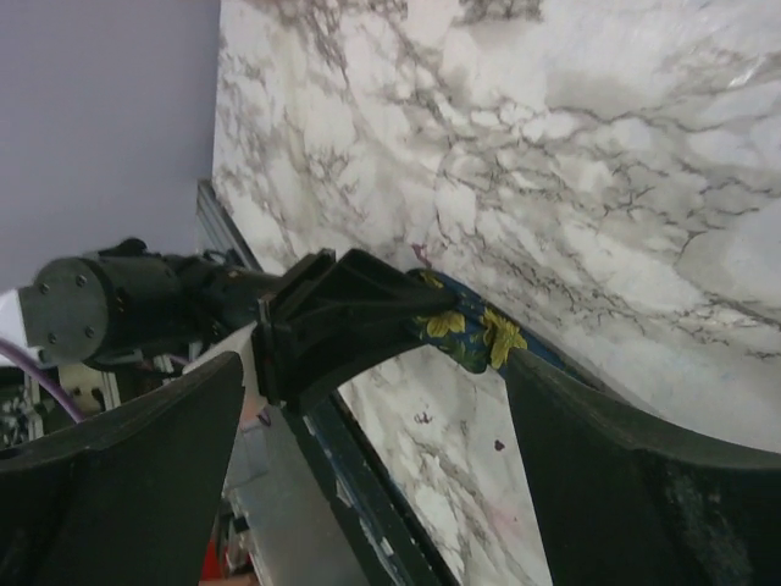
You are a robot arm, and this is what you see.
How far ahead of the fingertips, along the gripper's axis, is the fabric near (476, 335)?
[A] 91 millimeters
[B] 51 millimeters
[A] 91 millimeters
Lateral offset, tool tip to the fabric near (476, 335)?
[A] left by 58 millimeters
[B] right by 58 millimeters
[B] right by 58 millimeters
